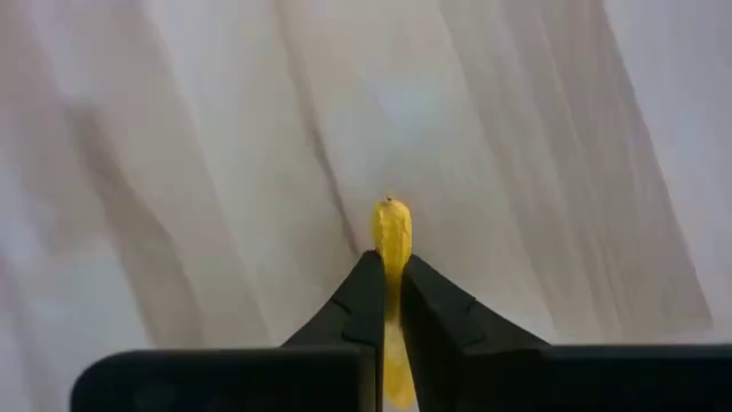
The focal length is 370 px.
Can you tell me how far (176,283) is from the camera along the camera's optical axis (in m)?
0.138

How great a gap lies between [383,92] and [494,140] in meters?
0.039

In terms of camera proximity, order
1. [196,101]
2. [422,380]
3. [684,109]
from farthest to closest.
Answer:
[196,101] → [684,109] → [422,380]

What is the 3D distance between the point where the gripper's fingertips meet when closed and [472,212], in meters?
0.031

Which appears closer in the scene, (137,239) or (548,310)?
(548,310)

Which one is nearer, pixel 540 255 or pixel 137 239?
pixel 540 255

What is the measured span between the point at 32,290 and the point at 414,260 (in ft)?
0.508

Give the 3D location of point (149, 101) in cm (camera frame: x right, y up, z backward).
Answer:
(-7.8, 3.8, -13.4)

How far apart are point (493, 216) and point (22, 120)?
0.179m

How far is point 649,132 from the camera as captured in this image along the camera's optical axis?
11.1 centimetres

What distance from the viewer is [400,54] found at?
0.120m

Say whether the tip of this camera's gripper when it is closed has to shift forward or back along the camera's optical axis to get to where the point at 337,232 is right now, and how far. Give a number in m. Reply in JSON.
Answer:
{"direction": "forward", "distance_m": 0.018}

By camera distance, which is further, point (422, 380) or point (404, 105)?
point (404, 105)

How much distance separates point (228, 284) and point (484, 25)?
0.403 feet

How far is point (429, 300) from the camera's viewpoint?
7.7cm

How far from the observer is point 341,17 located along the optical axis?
0.122 meters

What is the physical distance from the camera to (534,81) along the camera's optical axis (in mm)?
115

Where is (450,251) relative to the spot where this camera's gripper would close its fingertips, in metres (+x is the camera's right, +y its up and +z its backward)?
(0.018, 0.003, -0.013)

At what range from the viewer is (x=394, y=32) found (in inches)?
4.72

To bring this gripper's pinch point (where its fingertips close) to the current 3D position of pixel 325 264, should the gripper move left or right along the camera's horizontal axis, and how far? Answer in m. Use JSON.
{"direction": "left", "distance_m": 0.024}

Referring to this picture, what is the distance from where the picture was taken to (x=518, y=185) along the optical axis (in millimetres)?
118

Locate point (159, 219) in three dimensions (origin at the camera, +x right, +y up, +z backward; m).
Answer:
(-0.076, -0.005, -0.137)

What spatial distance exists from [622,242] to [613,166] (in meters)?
0.024

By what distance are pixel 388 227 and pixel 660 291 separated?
8.7 centimetres

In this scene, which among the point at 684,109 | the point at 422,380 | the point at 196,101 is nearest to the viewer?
the point at 422,380

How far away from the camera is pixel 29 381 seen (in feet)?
0.476

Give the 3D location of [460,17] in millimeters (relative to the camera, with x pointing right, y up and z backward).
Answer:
(30, 59, -116)
